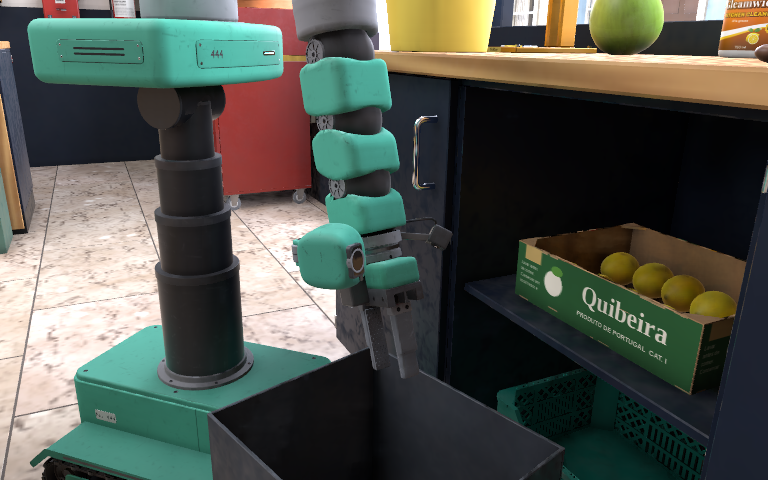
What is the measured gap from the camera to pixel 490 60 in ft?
2.808

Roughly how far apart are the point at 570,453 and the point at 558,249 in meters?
0.432

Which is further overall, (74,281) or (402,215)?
(74,281)

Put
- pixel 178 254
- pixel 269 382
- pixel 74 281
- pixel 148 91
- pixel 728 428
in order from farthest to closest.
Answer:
pixel 74 281 > pixel 269 382 > pixel 178 254 > pixel 148 91 > pixel 728 428

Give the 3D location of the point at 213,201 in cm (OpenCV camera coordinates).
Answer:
(-32.3, -7.3, 113.8)

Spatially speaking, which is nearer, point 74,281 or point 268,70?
point 268,70

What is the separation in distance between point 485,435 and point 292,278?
1642 mm

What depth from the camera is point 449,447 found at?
90.3 cm

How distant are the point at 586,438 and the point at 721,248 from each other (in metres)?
0.477

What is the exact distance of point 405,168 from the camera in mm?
1187

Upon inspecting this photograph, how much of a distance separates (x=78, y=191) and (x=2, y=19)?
1.423 m

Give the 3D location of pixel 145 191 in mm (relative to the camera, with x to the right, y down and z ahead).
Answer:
(-1484, -302, 3741)

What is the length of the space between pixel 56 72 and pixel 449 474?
0.878 m

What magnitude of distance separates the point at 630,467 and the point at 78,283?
6.672 feet

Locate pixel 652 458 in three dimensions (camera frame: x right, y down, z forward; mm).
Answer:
(529, 431, 1185)

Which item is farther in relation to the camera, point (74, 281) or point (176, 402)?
point (74, 281)

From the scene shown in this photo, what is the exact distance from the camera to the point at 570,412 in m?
1.248

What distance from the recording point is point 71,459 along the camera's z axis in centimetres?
115.8

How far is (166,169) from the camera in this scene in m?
1.093

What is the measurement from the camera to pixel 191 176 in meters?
1.098

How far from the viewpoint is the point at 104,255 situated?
262.0 centimetres

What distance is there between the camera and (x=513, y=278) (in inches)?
44.90

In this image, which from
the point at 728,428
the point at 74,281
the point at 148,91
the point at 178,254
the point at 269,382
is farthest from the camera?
the point at 74,281
